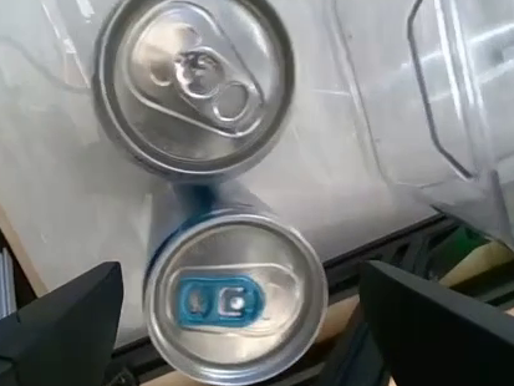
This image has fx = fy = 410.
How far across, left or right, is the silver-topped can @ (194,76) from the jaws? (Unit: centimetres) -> left: 1.4 cm
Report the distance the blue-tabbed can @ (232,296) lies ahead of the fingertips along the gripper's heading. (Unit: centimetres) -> 0.9 cm
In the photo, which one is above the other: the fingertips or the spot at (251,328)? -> the fingertips
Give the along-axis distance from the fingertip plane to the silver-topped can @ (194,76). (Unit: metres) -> 0.022 m
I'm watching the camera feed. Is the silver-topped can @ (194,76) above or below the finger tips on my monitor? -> above
